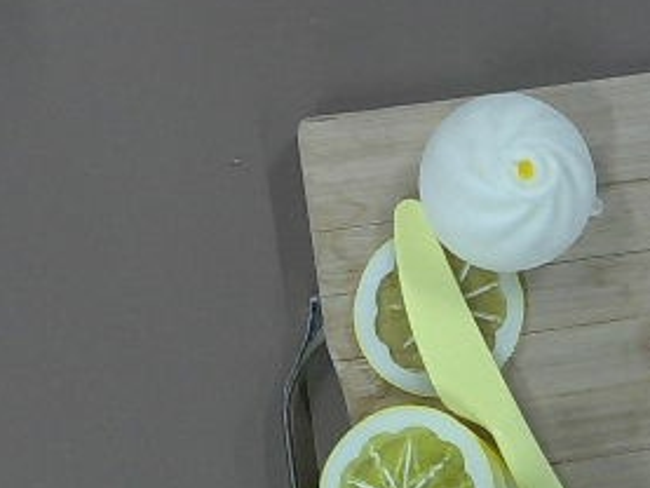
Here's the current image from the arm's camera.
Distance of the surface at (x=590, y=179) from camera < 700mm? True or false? True.
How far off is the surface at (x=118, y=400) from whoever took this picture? Measured from the camera, the surface at (x=118, y=400) is 385mm away.
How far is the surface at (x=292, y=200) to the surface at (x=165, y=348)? The estimated distance from the surface at (x=165, y=348) to the surface at (x=292, y=200) is 67mm.
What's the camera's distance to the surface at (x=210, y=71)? From the look of it, the surface at (x=210, y=71) is 395mm from the camera.
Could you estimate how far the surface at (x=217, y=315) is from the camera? Along the camera's viewing axis, the surface at (x=217, y=315) is 388mm out.
